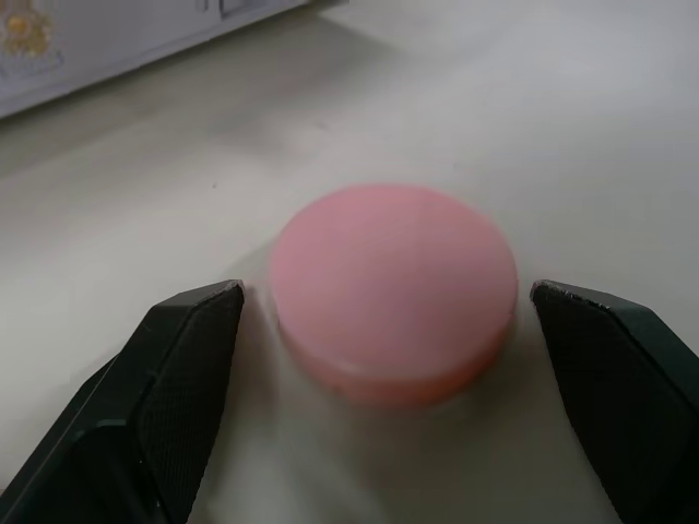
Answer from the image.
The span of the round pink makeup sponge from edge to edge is 4.9cm.
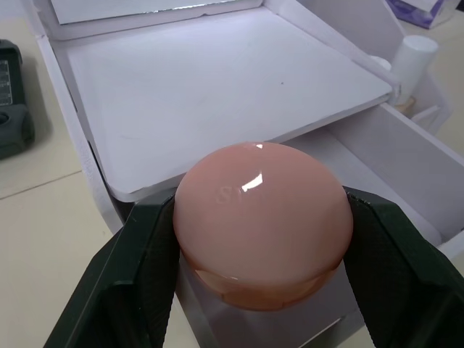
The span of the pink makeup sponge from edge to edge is 5.4cm.
